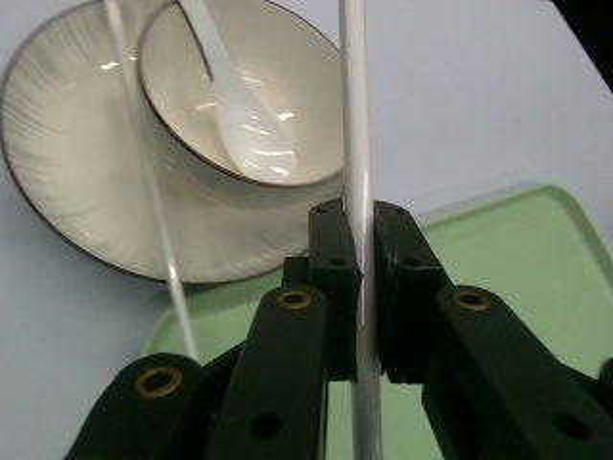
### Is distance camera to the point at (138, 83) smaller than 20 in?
Yes

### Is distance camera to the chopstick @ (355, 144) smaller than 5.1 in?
Yes

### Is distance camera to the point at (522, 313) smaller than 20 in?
Yes

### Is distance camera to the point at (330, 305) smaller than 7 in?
Yes

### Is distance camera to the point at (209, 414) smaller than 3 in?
Yes

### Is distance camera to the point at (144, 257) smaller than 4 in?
No

